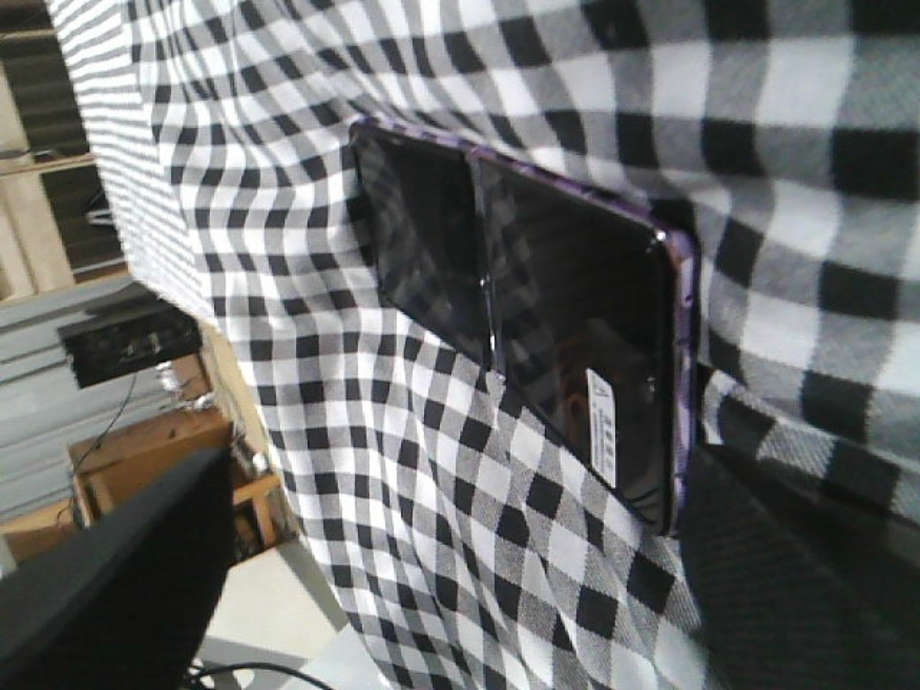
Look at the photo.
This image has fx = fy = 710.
The phone located at [551, 281]: left or right of the hand? Format: JSON
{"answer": "right"}
In the image seen by the wrist camera, must the arm shift upward or downward to aim at the phone located at [551, 281]? Format: JSON
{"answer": "up"}
Project the fingertip-to-phone located at [551, 281] vector onto the approach axis: how long is it? In millimeters, please. Format: JSON
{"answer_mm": 70}
